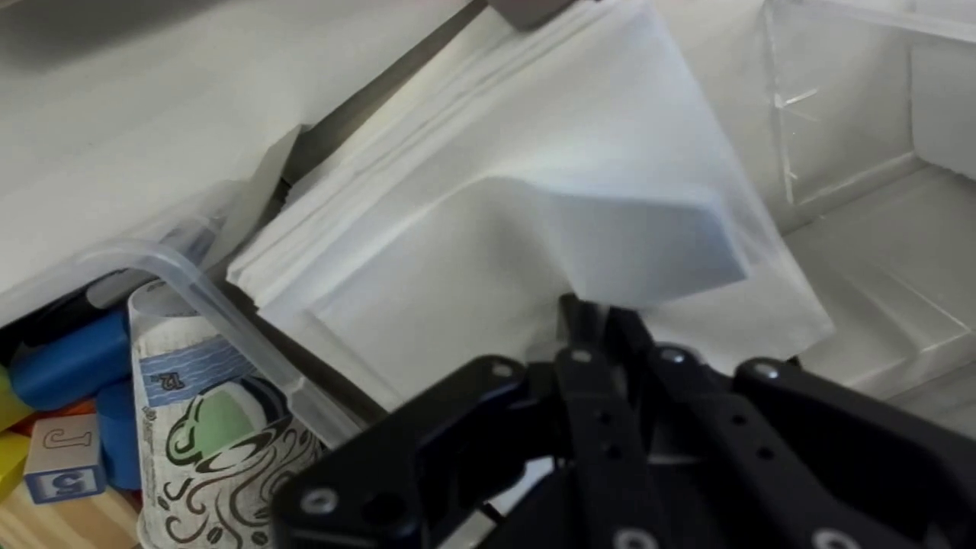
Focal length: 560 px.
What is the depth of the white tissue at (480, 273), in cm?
15.5
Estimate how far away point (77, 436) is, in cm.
27.6
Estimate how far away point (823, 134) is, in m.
0.287
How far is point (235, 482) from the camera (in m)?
0.235
